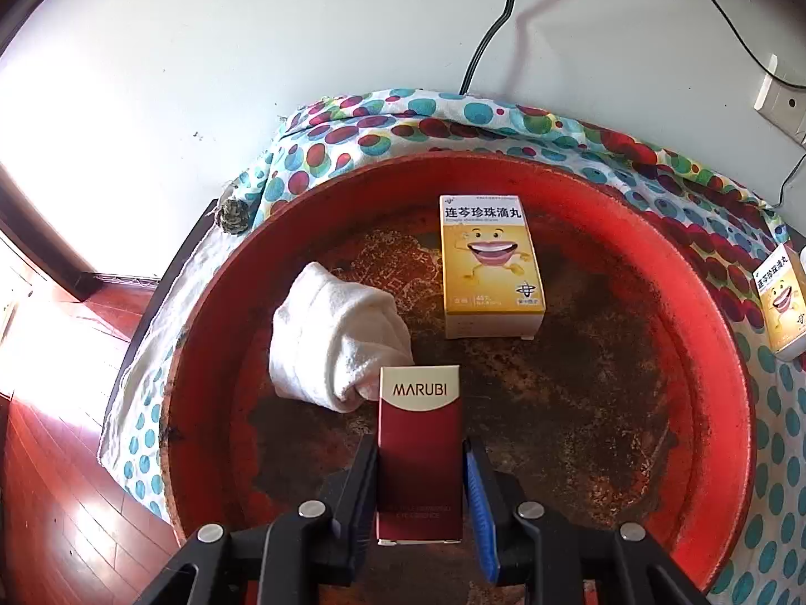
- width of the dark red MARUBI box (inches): 1.1
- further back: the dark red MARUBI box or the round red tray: round red tray
